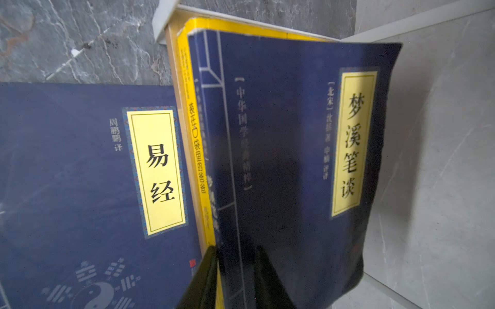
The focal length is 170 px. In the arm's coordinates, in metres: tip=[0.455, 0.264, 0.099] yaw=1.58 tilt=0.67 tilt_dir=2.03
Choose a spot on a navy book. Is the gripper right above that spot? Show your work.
Navy book: at (294, 160)
Spot straight below the gripper: (234, 253)
Error right in the image ≈ 0.034 m
Error up in the image ≈ 0.047 m
Image right, in the arm's axes = (cos(yaw), sin(yaw)) = (cos(1.58), sin(1.58)) = (-0.009, 1.000)
Image up, in the arm's axes = (-sin(yaw), cos(yaw)) = (-1.000, -0.009)
Move = error right × image right + error up × image up = 0.034 × (-0.009, 1.000) + 0.047 × (-1.000, -0.009) = (-0.047, 0.034) m
Target = tip + move = (0.455, 0.264) + (-0.047, 0.034) = (0.408, 0.298) m
Distance to move = √((-0.047)² + 0.034²) = 0.058 m
Lined up (within 0.02 m)? 0.058 ≥ 0.02, so no
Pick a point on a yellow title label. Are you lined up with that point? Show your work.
Yellow title label: at (353, 142)
Spot straight below the gripper: (234, 253)
Error right in the image ≈ 0.084 m
Error up in the image ≈ 0.053 m
Image right, in the arm's axes = (cos(yaw), sin(yaw)) = (cos(1.58), sin(1.58)) = (-0.009, 1.000)
Image up, in the arm's axes = (-sin(yaw), cos(yaw)) = (-1.000, -0.009)
Move = error right × image right + error up × image up = 0.084 × (-0.009, 1.000) + 0.053 × (-1.000, -0.009) = (-0.054, 0.084) m
Target = tip + move = (0.455, 0.264) + (-0.054, 0.084) = (0.401, 0.348) m
Distance to move = √((-0.054)² + 0.084²) = 0.100 m
Lined up (within 0.02 m)? 0.100 ≥ 0.02, so no
